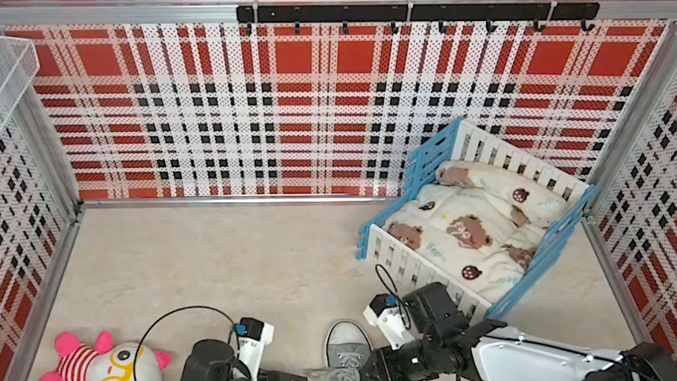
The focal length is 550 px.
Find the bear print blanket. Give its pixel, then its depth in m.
(489, 230), 1.039 m
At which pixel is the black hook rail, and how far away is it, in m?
(296, 13), 0.899 m
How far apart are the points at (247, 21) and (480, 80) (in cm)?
46.0
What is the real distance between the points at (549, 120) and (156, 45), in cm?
78.8
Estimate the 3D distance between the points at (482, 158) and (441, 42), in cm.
24.5
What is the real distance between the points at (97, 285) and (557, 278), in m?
0.93
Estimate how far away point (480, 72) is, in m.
1.04
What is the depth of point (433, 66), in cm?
103.3
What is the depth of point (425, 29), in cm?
96.6
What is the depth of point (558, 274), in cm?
110.3
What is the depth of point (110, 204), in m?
1.29
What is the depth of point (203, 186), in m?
1.28
